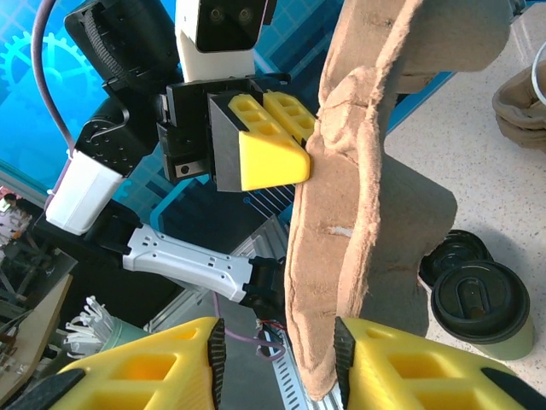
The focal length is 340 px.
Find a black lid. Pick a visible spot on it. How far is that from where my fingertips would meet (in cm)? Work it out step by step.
Where the fingertips would meet: pixel (279, 332), depth ≈ 9.3 cm
Black lid: pixel (480, 302), depth ≈ 32.4 cm
Ahead = object depth - fingertip depth = 32.4 - 9.3 = 23.1 cm
Right of the fingertips ≈ 20.1 cm
Down from the fingertips ≈ 5.8 cm
Total distance = sqrt(ahead^2 + right^2 + down^2) = sqrt(23.1^2 + 20.1^2 + 5.8^2) = 31.2 cm
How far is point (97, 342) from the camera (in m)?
0.744
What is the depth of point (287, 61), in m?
0.712
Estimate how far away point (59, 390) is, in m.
0.056
